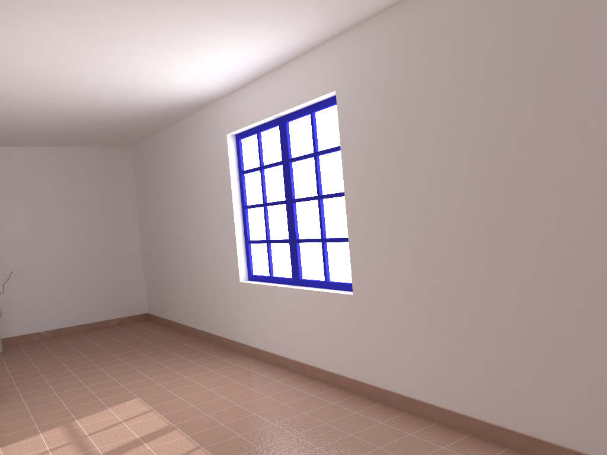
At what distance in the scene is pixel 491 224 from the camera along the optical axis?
107 inches

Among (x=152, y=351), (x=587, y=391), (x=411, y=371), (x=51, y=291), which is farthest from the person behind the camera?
(x=51, y=291)

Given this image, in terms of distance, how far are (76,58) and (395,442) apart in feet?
10.5

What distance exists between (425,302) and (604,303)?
1034mm

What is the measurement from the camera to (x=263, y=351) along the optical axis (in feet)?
15.7

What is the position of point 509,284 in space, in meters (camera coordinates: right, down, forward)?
(1.04, 0.29, 2.65)

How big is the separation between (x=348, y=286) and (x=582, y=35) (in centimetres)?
223

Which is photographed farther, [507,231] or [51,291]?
[51,291]

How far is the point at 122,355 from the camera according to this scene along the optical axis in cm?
553

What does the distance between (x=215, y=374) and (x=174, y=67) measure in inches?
100

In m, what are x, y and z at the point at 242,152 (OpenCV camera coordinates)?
(-0.60, -0.74, 5.16)

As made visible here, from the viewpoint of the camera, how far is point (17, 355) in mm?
5949

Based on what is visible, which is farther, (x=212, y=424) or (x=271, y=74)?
(x=271, y=74)

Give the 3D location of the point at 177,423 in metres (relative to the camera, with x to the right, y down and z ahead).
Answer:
(-0.83, 1.29, 3.47)

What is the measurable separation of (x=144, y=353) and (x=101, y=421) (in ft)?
6.22

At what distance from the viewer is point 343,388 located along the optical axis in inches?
151

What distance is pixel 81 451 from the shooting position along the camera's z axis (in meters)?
3.14

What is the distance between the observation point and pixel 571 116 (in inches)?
91.4

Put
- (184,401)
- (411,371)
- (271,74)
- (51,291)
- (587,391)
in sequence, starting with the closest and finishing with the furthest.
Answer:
(587,391)
(411,371)
(184,401)
(271,74)
(51,291)

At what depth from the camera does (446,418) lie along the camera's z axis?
10.0 ft

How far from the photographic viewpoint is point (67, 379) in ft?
15.6

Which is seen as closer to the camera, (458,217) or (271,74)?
(458,217)

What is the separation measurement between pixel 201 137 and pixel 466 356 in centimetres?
369
